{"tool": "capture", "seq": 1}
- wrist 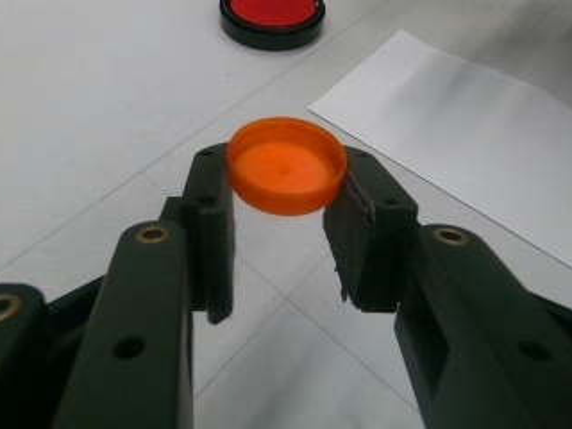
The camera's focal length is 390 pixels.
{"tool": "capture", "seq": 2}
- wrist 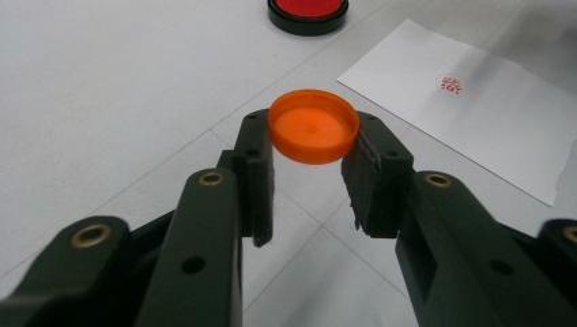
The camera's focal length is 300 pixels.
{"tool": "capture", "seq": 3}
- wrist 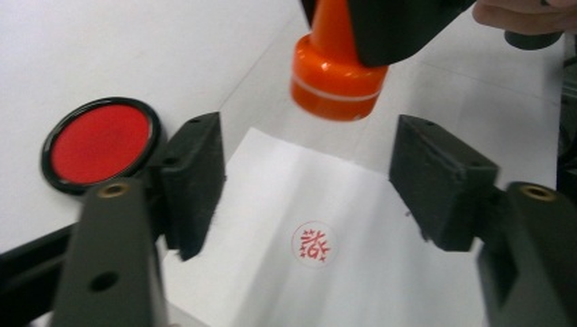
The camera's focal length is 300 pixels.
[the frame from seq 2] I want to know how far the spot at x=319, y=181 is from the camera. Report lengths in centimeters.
17 cm
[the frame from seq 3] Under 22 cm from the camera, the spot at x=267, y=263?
yes
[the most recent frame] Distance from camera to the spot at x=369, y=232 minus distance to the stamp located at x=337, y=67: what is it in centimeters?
8 cm
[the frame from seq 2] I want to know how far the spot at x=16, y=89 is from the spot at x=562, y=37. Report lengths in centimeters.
43 cm
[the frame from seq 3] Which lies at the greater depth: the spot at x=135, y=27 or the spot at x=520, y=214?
the spot at x=135, y=27
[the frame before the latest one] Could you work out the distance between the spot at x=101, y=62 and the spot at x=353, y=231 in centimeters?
22 cm
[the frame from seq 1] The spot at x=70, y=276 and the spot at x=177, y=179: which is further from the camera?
the spot at x=177, y=179
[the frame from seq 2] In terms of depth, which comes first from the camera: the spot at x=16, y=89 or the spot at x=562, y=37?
the spot at x=16, y=89
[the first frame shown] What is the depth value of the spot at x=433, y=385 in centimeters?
7 cm
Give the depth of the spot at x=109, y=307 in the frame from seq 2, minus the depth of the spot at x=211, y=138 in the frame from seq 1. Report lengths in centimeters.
-14 cm
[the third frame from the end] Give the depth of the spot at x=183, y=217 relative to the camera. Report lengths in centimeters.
8 cm
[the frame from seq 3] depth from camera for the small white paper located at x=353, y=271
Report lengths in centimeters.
14 cm
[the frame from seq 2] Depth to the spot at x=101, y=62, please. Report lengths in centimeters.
22 cm
